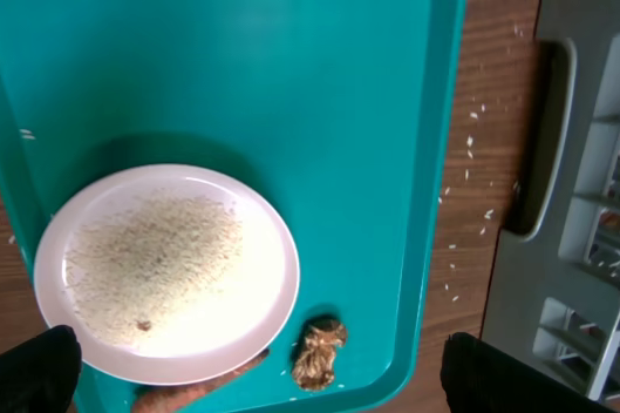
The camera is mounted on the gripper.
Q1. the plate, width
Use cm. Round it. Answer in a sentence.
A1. From the image, the width of the plate is estimated at 19 centimetres.

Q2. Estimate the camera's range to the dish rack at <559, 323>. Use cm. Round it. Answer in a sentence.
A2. The dish rack at <559, 323> has a depth from the camera of 30 centimetres.

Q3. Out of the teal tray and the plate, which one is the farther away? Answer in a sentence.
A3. Depth comparison of the teal tray and the plate: the farther is the plate.

